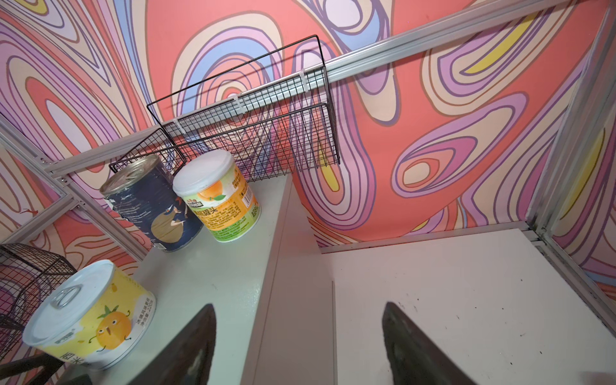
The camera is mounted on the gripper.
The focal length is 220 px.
To grasp the white-lidded can at x=88, y=322, the gripper must open about 3.8 inches.
The distance between the lens and the white-lidded can at x=88, y=322 is 7.3 inches.
